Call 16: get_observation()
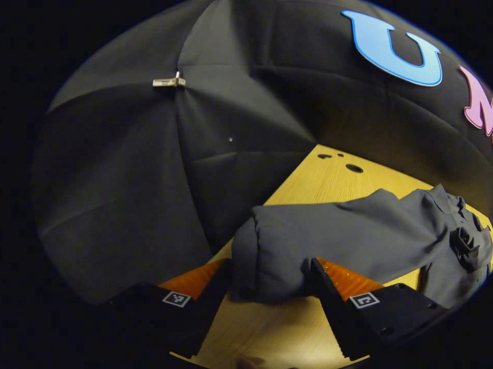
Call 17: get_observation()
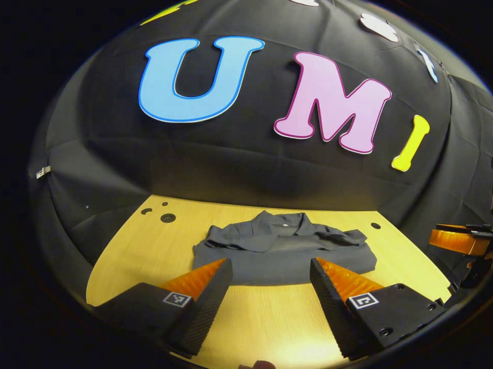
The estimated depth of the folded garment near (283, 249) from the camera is 412 mm.
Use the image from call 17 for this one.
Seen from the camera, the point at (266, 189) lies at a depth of 560 mm.
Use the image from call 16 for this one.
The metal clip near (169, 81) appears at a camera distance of 321 mm.
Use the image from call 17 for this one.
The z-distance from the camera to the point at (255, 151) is 458 mm.
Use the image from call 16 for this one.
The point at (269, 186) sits 590 mm from the camera.
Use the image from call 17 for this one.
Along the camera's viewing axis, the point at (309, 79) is 327 mm out.
